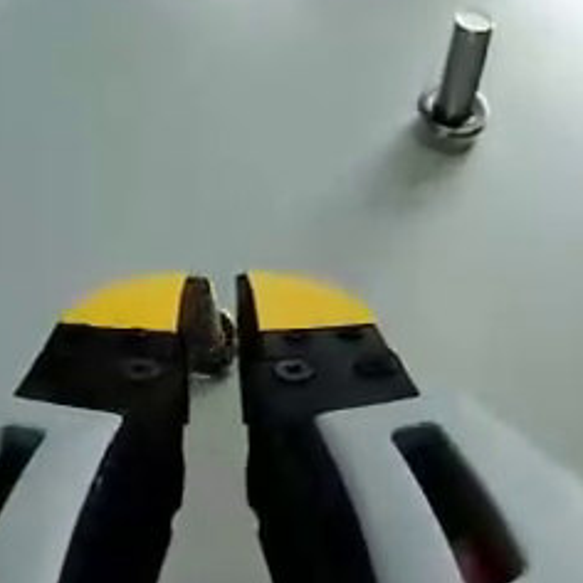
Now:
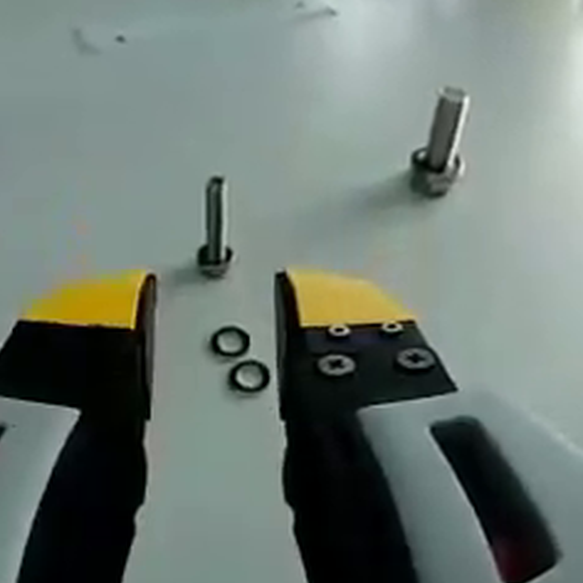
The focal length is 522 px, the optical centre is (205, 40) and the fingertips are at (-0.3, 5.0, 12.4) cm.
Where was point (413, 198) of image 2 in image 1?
[435, 161]
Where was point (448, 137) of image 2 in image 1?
[471, 77]
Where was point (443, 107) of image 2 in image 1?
[460, 38]
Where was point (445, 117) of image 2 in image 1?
[463, 51]
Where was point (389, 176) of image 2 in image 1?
[393, 134]
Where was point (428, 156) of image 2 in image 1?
[441, 103]
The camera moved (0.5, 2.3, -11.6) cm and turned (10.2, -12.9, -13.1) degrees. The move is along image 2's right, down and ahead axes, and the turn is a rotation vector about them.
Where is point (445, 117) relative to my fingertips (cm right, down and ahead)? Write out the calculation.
Same point in image 1: (463, 51)
Lens distortion: noticeable, but triangulation still works here
Without the rotation = (463, 51) rotated by (-10.2, 12.9, 13.1) degrees = (619, 240)
Parallax in x = 619 - 445 = 174 px
Pixels from centre = 619 - 205 = 414 px
Depth = (focal length * move right - pixels from centre * move ahead) / parallax = (522 * 0.5 - 414 * (-11.6)) / 174 = (261 - (-4802.4)) / 174 = 5063.4 / 174 = 29.1 cm
Right of the camera ~ 14.6 cm
Down from the camera ~ 4.6 cm
From the fingertips = (right, down, depth) - fingertips = (14.6, 4.6, 29.1) - (-0.3, 5.0, 12.4) = (14.9, -0.4, 16.7) cm
Between the fingers? no
